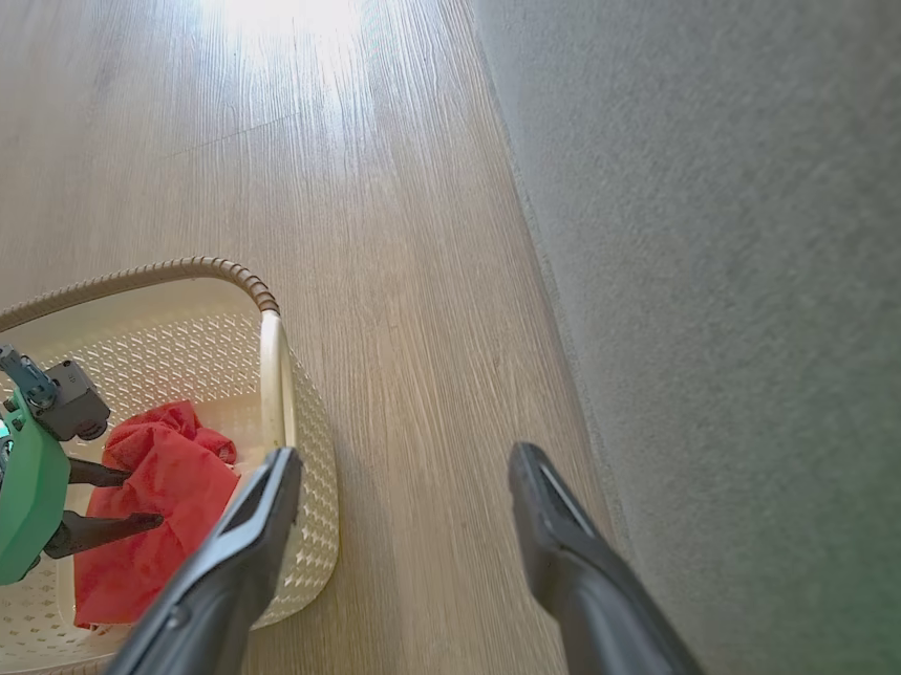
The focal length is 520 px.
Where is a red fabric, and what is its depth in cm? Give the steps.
Position in the image: (173, 452)
Edge pixels: (125, 621), (188, 403)
Apparent span = √((188 - 125)² + (621 - 403)²) = 227 px
True span ≈ 16.5 cm
Depth = focal length · true span / apparent span = 520 · 16.5 / 227 = 37.8 cm
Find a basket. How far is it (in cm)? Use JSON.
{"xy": [169, 328], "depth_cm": 33.4}
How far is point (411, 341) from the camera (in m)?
0.438
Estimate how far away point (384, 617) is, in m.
0.357
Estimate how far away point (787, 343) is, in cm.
9.6
